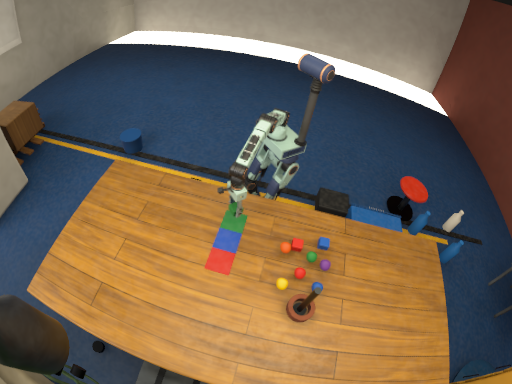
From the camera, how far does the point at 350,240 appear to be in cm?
144.5

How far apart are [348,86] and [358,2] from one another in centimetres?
285.4

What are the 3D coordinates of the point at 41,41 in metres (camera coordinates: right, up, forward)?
(-5.011, 3.516, 3.747)

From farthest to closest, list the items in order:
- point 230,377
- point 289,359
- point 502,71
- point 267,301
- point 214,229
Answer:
point 502,71 > point 214,229 > point 267,301 > point 289,359 > point 230,377

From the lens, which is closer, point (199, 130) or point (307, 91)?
point (199, 130)

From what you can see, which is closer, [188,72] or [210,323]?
[210,323]

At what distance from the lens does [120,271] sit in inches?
44.88

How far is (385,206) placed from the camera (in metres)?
2.87

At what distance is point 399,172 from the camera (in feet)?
11.03

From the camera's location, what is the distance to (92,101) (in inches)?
146.67

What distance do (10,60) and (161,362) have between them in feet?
20.96

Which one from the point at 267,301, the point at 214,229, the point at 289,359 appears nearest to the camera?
the point at 289,359

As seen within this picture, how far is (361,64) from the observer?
6.58m

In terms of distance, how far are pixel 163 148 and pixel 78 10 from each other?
18.430 ft

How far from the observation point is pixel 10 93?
3.47 m

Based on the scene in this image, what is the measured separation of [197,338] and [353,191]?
2531 millimetres

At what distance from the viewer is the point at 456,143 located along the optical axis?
14.622ft

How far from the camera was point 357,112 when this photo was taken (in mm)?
4394

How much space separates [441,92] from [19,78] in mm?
11056

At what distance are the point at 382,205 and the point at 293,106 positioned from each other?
2.25 m

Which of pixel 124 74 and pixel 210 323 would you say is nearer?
pixel 210 323

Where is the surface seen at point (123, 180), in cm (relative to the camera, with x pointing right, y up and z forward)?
(-87.4, 7.6, 153.7)

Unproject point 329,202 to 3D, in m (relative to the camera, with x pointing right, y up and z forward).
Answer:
(0.752, -0.107, 2.552)
